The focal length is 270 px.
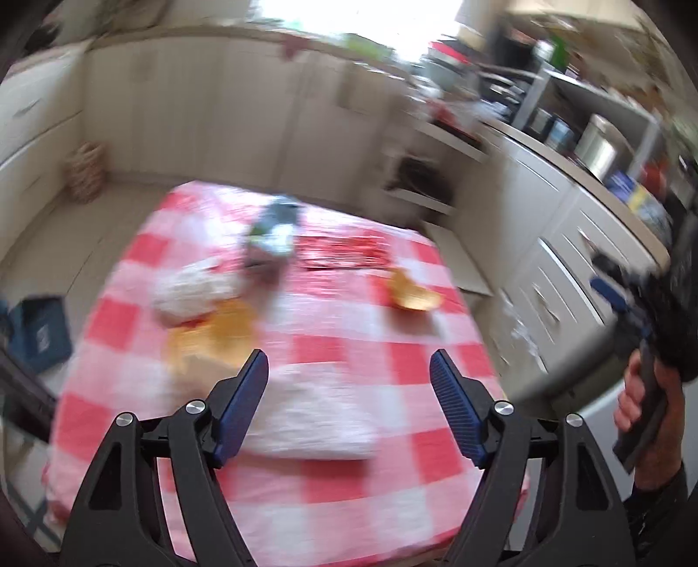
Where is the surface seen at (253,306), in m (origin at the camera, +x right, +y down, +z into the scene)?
(-0.101, 0.026, 0.275)

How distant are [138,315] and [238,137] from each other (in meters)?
1.003

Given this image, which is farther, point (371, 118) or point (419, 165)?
point (419, 165)

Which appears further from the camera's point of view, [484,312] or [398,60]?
[398,60]

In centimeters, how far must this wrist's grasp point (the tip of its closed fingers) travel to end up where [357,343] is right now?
16.4

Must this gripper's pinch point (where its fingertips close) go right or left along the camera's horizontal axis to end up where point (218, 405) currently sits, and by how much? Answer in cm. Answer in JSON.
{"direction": "left", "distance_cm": 4.1}

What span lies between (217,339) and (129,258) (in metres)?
0.173

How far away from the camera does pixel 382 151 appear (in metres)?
1.015

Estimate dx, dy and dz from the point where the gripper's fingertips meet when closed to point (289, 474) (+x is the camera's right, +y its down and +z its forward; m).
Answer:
(-0.045, 0.116, 0.037)

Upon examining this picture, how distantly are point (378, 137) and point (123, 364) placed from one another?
115.5cm

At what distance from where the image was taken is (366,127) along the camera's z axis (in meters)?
0.982

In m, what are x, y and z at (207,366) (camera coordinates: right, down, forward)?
(-0.096, 0.058, 0.160)

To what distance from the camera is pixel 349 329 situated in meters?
0.301

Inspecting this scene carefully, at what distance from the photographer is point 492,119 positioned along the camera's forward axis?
0.835 meters

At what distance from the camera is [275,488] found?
156 mm

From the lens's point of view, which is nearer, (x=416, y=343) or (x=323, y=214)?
(x=416, y=343)

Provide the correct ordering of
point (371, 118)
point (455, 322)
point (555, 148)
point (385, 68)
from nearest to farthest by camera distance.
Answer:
1. point (455, 322)
2. point (555, 148)
3. point (385, 68)
4. point (371, 118)

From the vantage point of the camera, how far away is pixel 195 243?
0.990 ft

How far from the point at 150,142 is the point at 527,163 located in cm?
152.1

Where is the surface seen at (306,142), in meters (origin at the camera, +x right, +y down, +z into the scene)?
(-0.171, -0.588, 1.005)

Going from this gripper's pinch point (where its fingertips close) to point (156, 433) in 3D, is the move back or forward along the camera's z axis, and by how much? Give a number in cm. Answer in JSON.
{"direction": "back", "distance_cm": 7.3}

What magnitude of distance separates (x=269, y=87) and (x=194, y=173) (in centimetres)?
51.7

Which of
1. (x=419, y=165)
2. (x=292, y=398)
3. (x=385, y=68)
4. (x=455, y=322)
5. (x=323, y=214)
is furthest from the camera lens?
(x=419, y=165)

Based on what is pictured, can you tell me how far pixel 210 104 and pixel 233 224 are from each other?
2.852 feet

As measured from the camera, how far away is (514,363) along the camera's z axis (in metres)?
0.692

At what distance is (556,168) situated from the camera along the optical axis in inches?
23.27

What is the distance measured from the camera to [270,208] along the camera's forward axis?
0.333 meters
